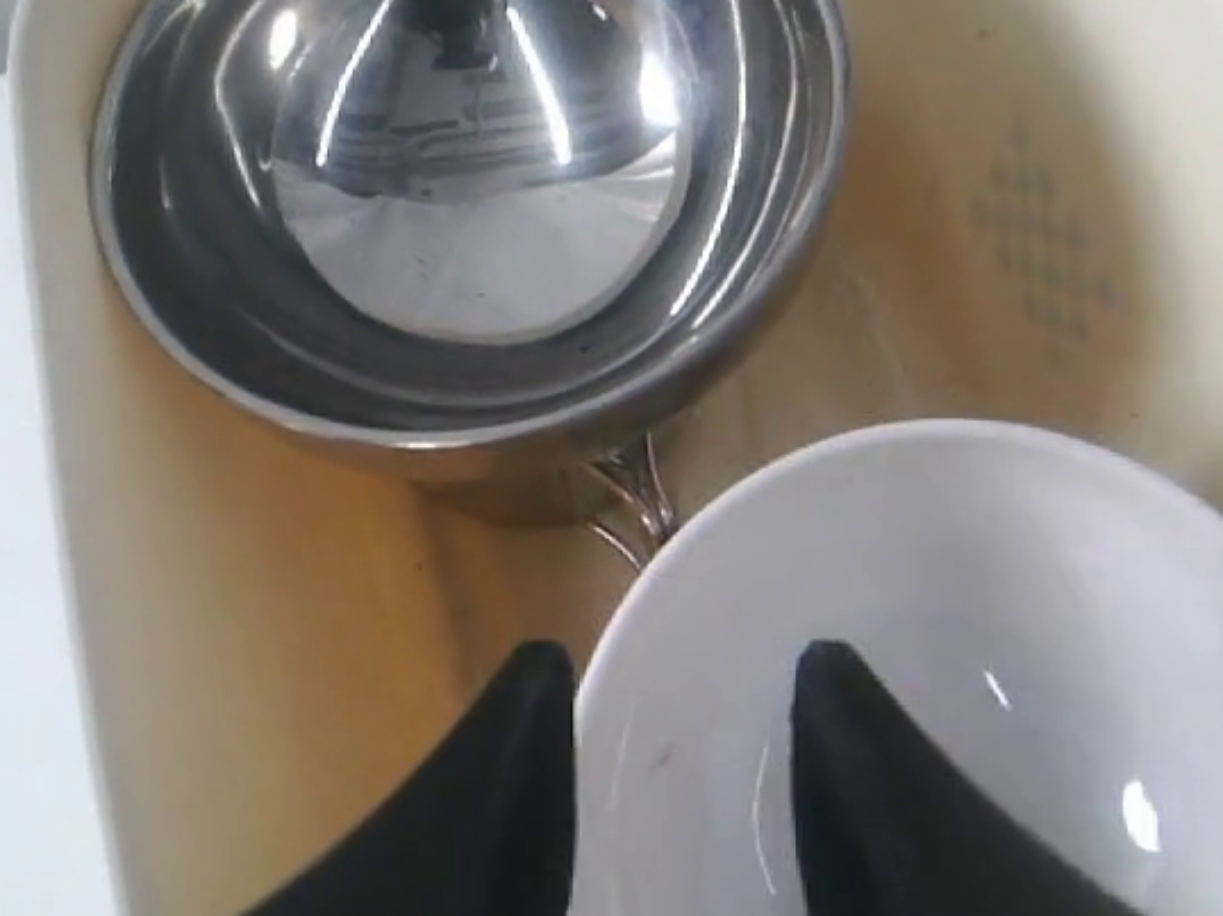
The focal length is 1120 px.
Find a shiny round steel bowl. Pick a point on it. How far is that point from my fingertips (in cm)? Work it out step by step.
Where the fingertips would meet: at (685, 722), depth ~ 12.0 cm
Shiny round steel bowl: at (458, 196), depth ~ 19.7 cm
Forward = object depth - fingertip depth = 19.7 - 12.0 = 7.7 cm
Right of the fingertips ~ -3.9 cm
Down from the fingertips ~ -7.2 cm
Total distance = sqrt(forward**2 + right**2 + down**2) = sqrt(7.7**2 + (-3.9)**2 + (-7.2)**2) = 11.2 cm
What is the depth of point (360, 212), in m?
0.19
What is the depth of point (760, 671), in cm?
16.6
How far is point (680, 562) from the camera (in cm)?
16.1
